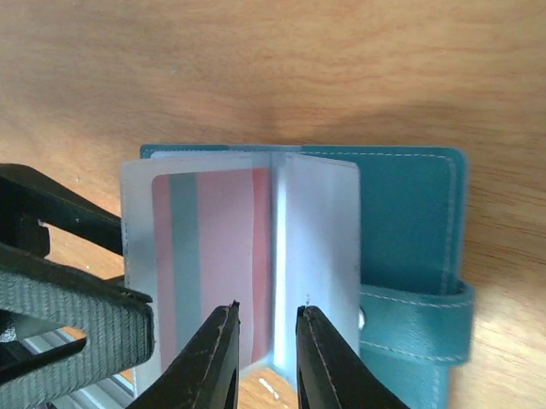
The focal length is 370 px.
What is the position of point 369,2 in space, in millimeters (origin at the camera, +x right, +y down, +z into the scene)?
(34, -72, 129)

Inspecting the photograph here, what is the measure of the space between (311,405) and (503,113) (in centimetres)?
10.0

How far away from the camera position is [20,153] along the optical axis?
0.288m

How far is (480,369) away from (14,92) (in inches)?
13.49

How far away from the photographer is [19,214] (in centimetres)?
13.0

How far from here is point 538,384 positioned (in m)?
0.119

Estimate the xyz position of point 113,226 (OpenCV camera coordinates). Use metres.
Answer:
(-0.057, 0.008, 0.131)

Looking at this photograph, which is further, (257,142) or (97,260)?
(97,260)

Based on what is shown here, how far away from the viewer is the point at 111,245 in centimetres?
13.2

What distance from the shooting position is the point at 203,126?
17.9 centimetres

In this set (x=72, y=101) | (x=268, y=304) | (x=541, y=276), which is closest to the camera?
(x=541, y=276)

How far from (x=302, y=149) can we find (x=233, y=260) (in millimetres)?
52

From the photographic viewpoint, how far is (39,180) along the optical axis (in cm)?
13.4

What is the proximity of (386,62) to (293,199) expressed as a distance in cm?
5.9

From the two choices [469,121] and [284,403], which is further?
[284,403]

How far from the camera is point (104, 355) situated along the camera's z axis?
0.088 meters

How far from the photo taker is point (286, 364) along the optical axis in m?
0.160

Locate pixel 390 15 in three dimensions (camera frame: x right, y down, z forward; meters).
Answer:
(0.041, -0.065, 0.126)

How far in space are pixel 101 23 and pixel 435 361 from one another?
0.775 feet

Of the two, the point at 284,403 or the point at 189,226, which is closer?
the point at 189,226

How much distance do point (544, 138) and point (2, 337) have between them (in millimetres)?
198

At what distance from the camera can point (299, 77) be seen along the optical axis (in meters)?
0.148

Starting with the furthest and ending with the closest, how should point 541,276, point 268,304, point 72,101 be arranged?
point 72,101 > point 268,304 > point 541,276
